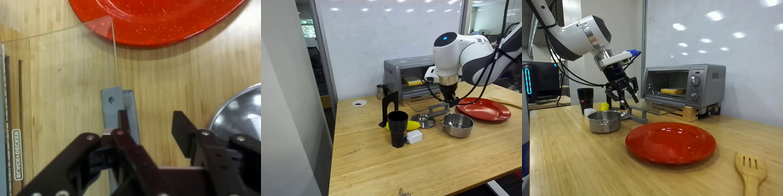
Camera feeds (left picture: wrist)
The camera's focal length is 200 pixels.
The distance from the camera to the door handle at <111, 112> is 205 mm.
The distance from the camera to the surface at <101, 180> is 274 mm.
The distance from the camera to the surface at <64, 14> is 307 mm.
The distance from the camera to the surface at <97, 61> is 284 mm.
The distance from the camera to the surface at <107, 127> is 206 mm.
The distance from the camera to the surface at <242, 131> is 210 mm.
